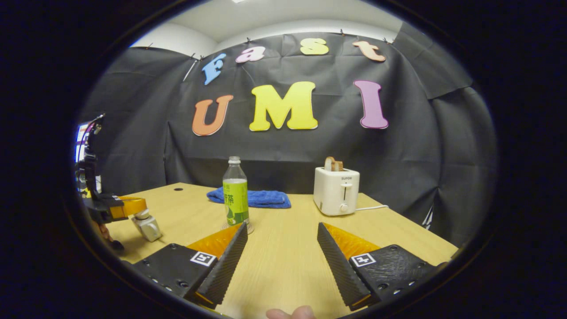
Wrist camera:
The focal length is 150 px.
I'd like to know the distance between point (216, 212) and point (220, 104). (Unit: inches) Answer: Just about 28.6 inches.
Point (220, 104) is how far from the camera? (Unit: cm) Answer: About 77.1 centimeters.
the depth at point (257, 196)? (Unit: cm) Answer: About 56.1 centimeters from the camera.
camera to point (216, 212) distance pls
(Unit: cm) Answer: I'd say 42.3 centimeters.
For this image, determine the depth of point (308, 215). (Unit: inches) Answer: 17.2 inches, roughly.
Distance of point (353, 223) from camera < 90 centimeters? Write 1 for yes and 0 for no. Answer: 1
